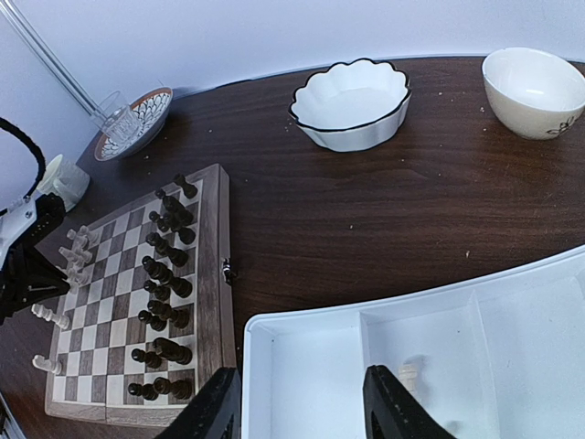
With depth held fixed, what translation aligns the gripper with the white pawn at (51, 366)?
The sideways and vertical offset from the gripper's axis to the white pawn at (51, 366) is 11.8 in left and 7.2 in down.
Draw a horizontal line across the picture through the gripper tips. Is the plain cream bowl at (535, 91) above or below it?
The plain cream bowl at (535, 91) appears above the gripper tips in the picture.
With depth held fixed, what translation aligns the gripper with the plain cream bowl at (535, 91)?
The sideways and vertical offset from the gripper's axis to the plain cream bowl at (535, 91) is 10.4 in right and 4.5 in up.
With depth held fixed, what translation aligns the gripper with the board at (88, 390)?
The sideways and vertical offset from the gripper's axis to the board at (88, 390) is 8.9 in left and 7.1 in down.
